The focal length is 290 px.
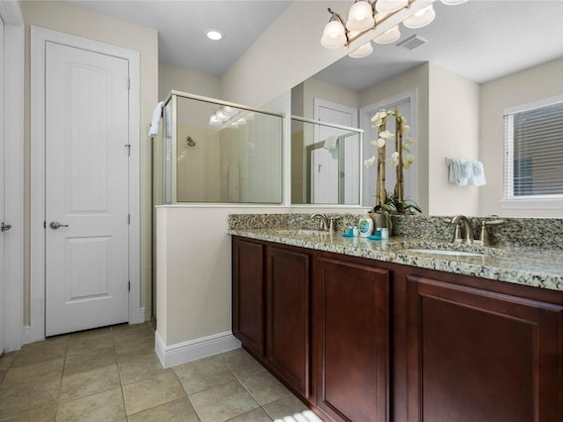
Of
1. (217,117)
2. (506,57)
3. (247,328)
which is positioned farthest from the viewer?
(217,117)

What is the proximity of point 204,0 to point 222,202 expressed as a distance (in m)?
1.72

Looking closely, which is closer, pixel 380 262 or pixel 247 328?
pixel 380 262

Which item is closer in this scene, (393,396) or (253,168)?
(393,396)

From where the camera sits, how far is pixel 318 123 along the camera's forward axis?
2221 millimetres

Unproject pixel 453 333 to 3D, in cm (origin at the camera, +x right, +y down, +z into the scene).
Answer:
(50, 36, 86)

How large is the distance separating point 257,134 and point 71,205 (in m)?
1.71

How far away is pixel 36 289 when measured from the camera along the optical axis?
235cm

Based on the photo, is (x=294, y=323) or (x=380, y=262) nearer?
(x=380, y=262)

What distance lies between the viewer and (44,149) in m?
2.40

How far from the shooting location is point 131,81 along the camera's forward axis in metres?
2.75

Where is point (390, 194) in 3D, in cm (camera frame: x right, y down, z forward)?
(62, -9, 168)

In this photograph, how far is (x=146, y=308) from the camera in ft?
9.17

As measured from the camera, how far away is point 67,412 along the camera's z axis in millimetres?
1492

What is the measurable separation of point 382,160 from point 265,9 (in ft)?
6.03

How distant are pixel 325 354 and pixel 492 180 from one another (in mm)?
1042

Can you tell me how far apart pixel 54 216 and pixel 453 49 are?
3.02 m

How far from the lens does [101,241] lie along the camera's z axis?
2617 millimetres

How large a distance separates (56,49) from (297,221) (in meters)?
2.50

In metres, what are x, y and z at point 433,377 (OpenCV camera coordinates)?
(0.47, 0.51, 0.90)

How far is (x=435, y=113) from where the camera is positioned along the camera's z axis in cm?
145

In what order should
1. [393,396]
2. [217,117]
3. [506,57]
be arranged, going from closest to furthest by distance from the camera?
[393,396]
[506,57]
[217,117]

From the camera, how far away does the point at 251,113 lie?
2.57m
